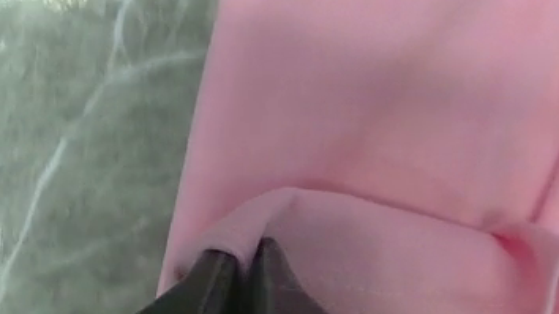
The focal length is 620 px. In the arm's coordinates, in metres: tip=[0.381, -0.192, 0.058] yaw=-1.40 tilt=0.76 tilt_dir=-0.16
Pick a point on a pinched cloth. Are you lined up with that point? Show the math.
Pinched cloth: pixel (401, 78)
Spot straight below the gripper: (220, 219)
Gap right in the image ≈ 0.057 m
Gap up in the image ≈ 0.041 m
Image right, in the arm's axes = (cos(yaw), sin(yaw)) = (cos(-1.40), sin(-1.40)) = (0.170, -0.985)
Image up, in the arm's axes = (-sin(yaw), cos(yaw)) = (0.985, 0.170)
Move = gap right · image right + gap up · image up = 0.057 · (0.170, -0.985) + 0.041 · (0.985, 0.170) = (0.050, -0.049) m
Target = tip + move = (0.381, -0.192) + (0.050, -0.049) = (0.431, -0.241) m
Distance to move = √(0.050² + (-0.049)²) = 0.070 m
Lined up (within 0.02 m)? 0.070 ≥ 0.02, so no
